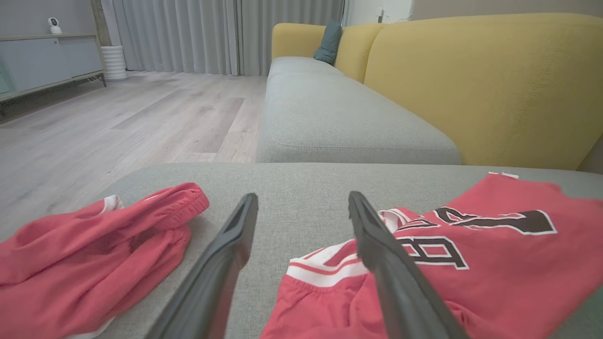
Between the garment at (470, 263) and the wooden floor at (118, 122), the one that comes first in depth is the garment.
The garment at (470, 263) and the wooden floor at (118, 122) sit about 196.1 cm from each other.
Point (82, 35) and point (46, 255) differ in depth, and the closer of them is point (46, 255).
